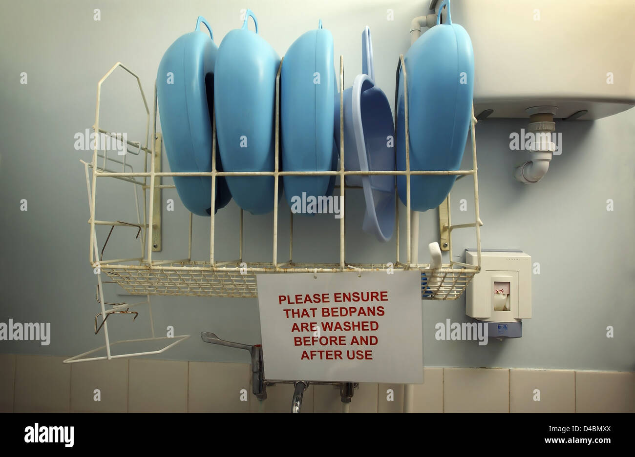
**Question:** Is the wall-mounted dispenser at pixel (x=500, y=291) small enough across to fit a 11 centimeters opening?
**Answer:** No

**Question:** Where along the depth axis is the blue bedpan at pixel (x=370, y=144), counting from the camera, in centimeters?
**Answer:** 91.3

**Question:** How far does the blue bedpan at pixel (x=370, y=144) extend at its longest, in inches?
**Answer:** 15.9

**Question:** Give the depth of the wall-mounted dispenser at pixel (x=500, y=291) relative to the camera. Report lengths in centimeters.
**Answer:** 100.1

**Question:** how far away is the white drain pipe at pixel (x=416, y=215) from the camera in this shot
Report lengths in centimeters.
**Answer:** 101.6

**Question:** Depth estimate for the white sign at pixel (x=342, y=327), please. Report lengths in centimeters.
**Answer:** 77.4

